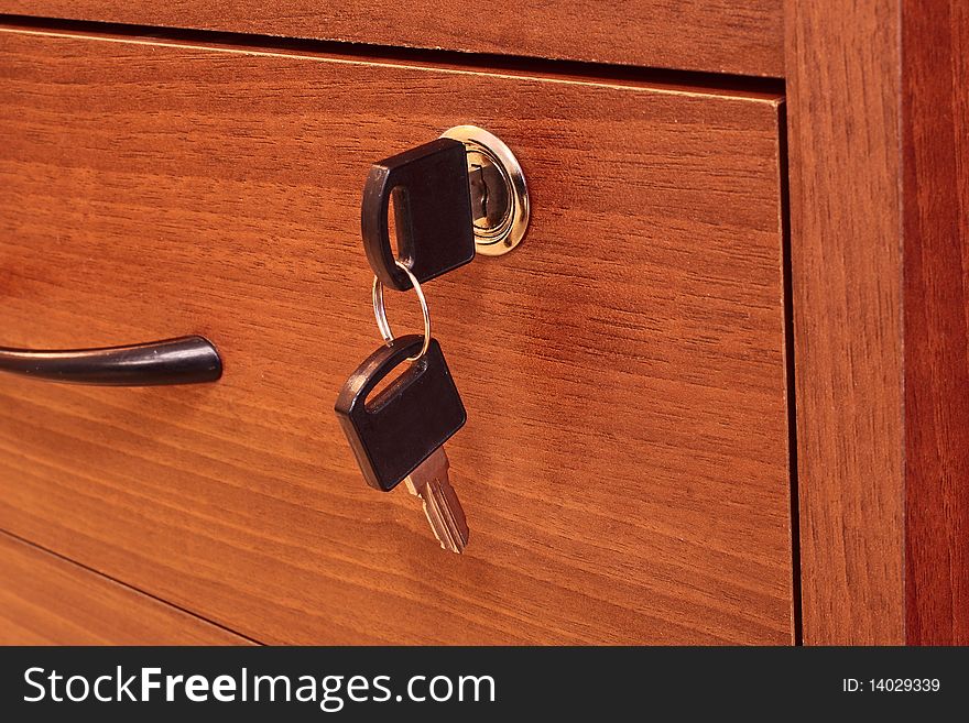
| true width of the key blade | 0.7 centimeters. |
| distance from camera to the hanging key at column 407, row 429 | 36.3 centimeters. |
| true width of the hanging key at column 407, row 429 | 2.3 centimeters. |
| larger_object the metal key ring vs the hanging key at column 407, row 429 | The hanging key. |
